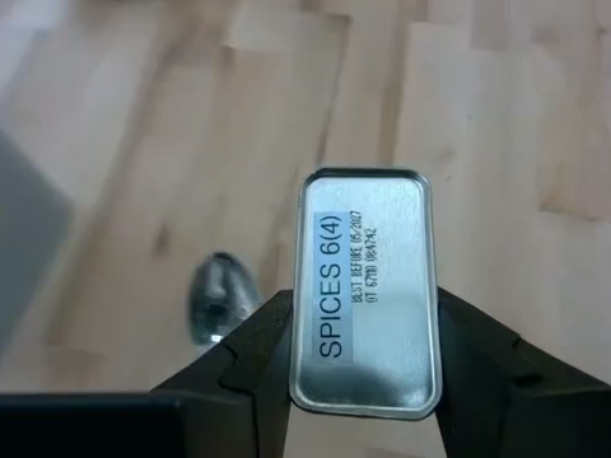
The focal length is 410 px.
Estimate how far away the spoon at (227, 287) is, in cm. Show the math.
True span ≈ 3.8 cm
Edges: (189, 319), (248, 270)
Span in the image = sqrt((248 - 189)^2 + (319 - 270)^2) = 77 px
Distance from the camera = focal length * true span / span in the image = 410 * 3.8 / 77 = 20.2 cm
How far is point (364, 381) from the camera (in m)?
0.085
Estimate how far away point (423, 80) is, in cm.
28.0
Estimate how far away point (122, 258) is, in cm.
23.7
